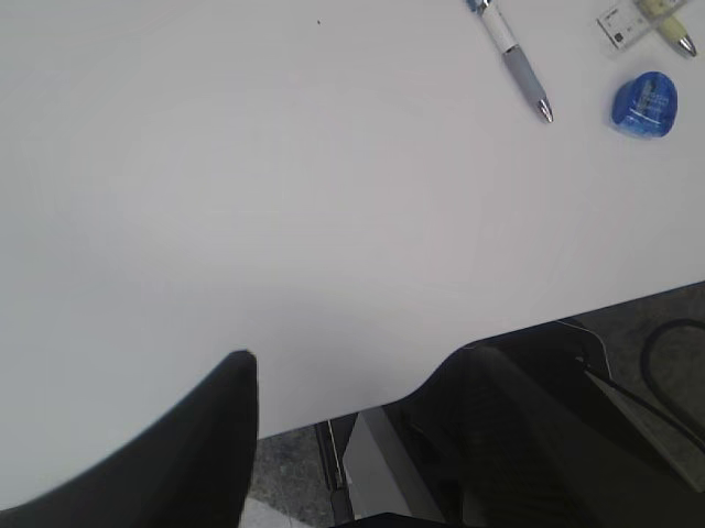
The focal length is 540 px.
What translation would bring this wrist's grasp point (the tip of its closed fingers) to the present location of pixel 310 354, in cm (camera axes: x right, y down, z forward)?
(-3.0, 3.8, 22.5)

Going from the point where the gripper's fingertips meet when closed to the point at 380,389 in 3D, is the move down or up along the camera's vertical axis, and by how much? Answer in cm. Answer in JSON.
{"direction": "down", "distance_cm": 6.1}

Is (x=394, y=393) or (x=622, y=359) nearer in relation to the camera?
(x=394, y=393)

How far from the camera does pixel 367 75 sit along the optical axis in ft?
1.166

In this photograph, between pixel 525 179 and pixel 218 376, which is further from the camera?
pixel 525 179

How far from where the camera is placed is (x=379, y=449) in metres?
0.822

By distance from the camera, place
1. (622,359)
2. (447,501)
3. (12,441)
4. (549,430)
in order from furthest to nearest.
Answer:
(622,359)
(447,501)
(12,441)
(549,430)

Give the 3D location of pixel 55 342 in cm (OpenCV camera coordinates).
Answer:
(-17.9, 5.8, 32.8)

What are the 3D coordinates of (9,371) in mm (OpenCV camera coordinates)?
(-205, 74, 325)

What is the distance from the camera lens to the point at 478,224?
1.185ft

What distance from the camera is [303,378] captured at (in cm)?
34.5

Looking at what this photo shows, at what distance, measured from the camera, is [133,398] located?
332 millimetres

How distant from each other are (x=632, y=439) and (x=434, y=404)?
264 millimetres

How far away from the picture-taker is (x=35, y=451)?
0.325 meters

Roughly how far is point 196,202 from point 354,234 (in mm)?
101

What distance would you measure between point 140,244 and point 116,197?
1.28 inches

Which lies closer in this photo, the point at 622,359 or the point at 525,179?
the point at 525,179

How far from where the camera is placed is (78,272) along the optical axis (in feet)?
1.086

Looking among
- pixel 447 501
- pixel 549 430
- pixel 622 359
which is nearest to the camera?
pixel 549 430

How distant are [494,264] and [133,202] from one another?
0.767ft

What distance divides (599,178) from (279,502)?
0.966 meters

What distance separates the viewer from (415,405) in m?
0.812

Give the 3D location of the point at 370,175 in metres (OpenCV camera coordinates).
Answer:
(0.011, -0.046, 0.353)

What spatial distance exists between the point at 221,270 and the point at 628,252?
27.2cm

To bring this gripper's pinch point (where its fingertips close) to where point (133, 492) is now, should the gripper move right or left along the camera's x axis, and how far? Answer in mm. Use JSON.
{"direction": "left", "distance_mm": 30}

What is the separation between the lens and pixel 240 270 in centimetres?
34.2

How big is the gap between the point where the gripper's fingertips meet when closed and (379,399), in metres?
0.240
